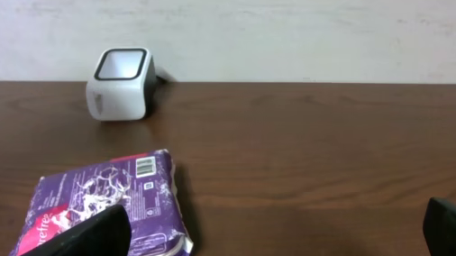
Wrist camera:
In which lateral direction, left or right, does the purple pack sit relative to the gripper? Tell me briefly.
=> Easy: left.
How much farther forward along the gripper's pointing direction is the purple pack than the fingertips? Tell me briefly.
=> 15 cm.
